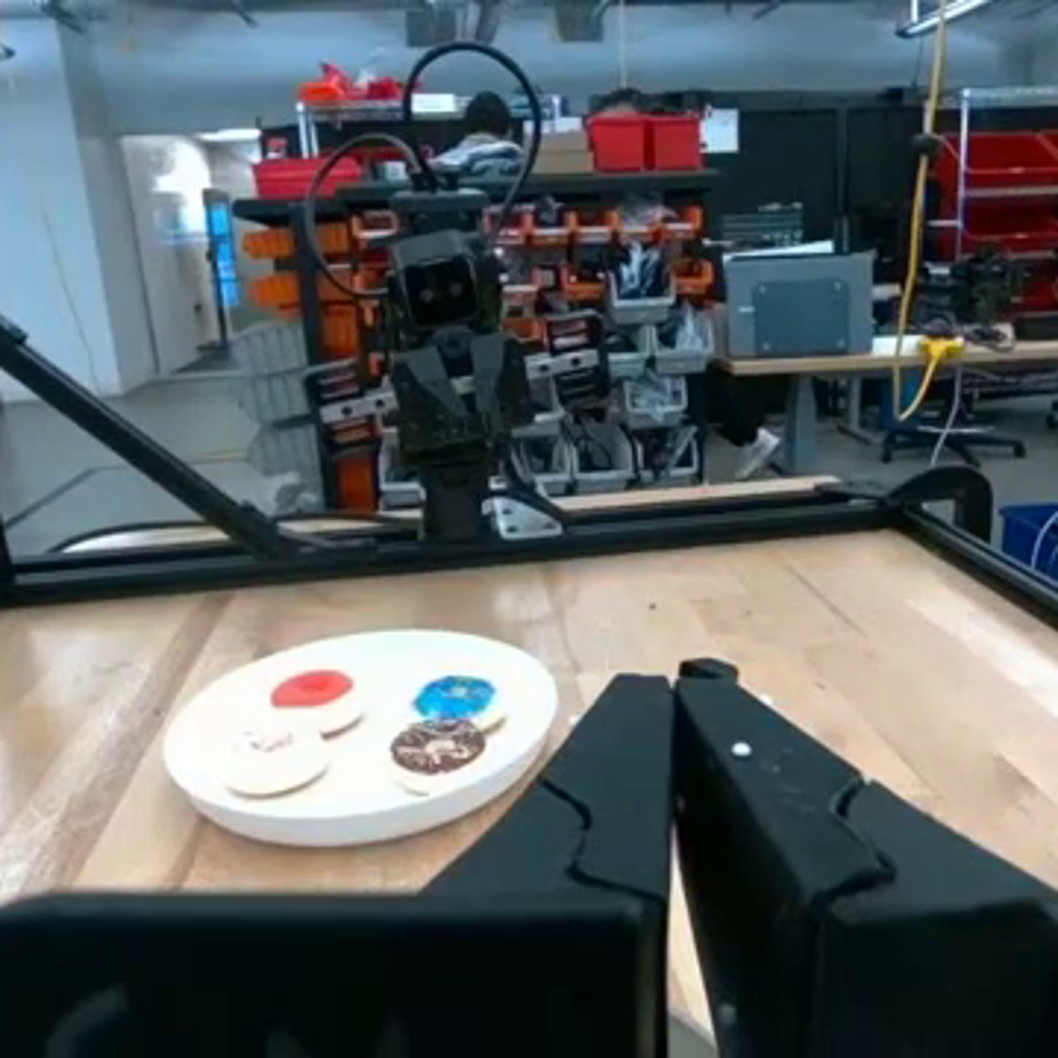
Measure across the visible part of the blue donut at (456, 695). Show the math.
Actual span ≈ 4.0 cm
Edge pixels: (418, 697), (492, 697)
Apparent span = 492 − 418 = 74 px
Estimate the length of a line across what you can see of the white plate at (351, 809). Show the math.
Actual span ≈ 18.8 cm
Edge pixels: (169, 770), (558, 706)
Apparent span = √((558 − 169)² + (770 − 706)²) = 394 px
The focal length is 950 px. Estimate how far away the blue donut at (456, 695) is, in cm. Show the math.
Depth = focal length × actual span / apparent span = 950 × 4.0 / 74 = 51.4 cm
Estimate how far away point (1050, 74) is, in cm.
487.9
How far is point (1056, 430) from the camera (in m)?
3.957
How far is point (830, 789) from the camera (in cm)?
7.3
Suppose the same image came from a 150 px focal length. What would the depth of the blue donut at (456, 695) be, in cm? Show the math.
Depth = focal length × actual span / apparent span = 150 × 4.0 / 74 = 8.1 cm
